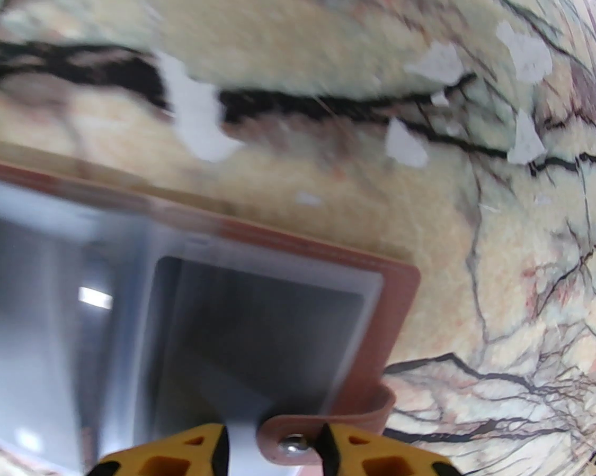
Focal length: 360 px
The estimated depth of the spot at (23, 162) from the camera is 70 mm.
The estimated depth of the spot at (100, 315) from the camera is 80 mm.
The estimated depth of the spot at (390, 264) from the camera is 98 mm.
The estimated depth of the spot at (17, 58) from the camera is 62 mm.
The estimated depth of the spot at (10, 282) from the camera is 71 mm.
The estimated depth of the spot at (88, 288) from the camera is 78 mm.
